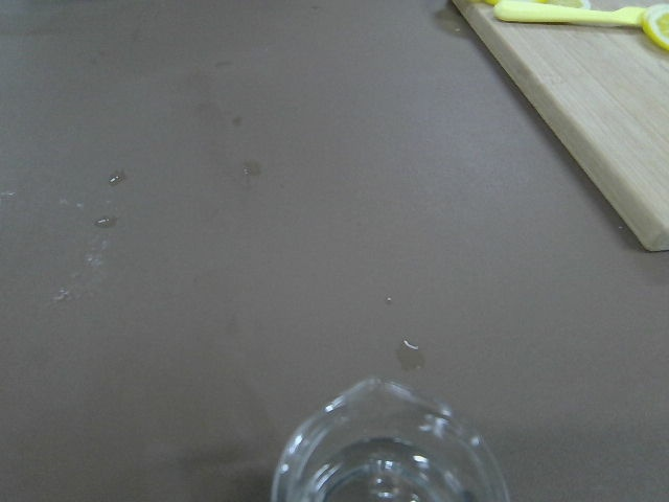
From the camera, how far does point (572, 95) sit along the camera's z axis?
1.039 ft

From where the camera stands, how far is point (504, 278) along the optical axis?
23.5cm

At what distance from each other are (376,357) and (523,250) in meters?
0.100

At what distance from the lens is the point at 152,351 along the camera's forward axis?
203 mm

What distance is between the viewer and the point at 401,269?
0.237 m

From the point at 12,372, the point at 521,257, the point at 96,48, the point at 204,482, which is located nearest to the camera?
the point at 204,482

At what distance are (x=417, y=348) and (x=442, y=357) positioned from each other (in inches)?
0.43

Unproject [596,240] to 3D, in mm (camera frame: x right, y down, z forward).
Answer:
(136, -5, 253)

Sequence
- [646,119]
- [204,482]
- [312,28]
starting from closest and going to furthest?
[204,482] < [646,119] < [312,28]

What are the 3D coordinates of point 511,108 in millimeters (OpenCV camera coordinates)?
(122, -98, 336)

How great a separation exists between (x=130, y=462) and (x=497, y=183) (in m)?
0.230

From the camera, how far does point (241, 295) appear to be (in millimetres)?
224

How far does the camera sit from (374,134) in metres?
0.311

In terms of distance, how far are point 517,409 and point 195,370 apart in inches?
5.12

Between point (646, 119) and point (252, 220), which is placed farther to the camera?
point (646, 119)

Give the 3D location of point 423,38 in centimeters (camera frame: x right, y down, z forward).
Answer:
(7.4, -17.7, 40.4)

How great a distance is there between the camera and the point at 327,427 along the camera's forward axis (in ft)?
0.601

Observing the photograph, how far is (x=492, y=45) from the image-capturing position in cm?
38.1

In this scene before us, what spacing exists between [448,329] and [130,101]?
26.0 centimetres

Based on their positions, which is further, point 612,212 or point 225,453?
point 612,212

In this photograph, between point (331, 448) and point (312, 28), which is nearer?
point (331, 448)

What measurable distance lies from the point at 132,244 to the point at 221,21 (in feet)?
0.852

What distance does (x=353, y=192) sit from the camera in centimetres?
27.4
